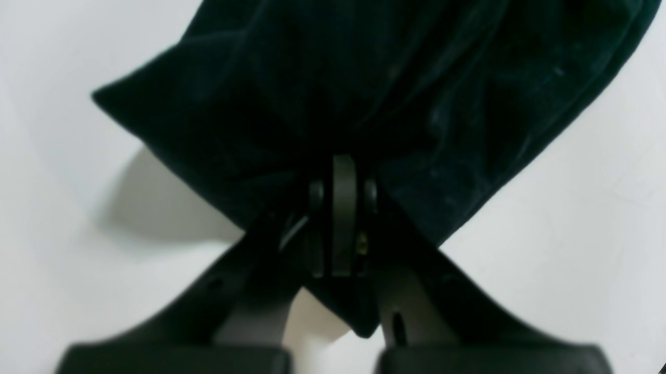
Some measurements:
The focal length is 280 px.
Give me the range from the camera to pixel (653,303). Report lengths in cm.
Answer: Around 13.3 centimeters
Pixel (653,303) is how far from pixel (631,230)? Report lengths in cm.
Answer: Around 4.0 centimeters
Pixel (639,151) and pixel (73,172): distance? Report lengths in cm.
Answer: Around 24.7 centimeters
Pixel (28,198) — depth? Report lengths in cm.
Answer: Around 11.3 centimeters
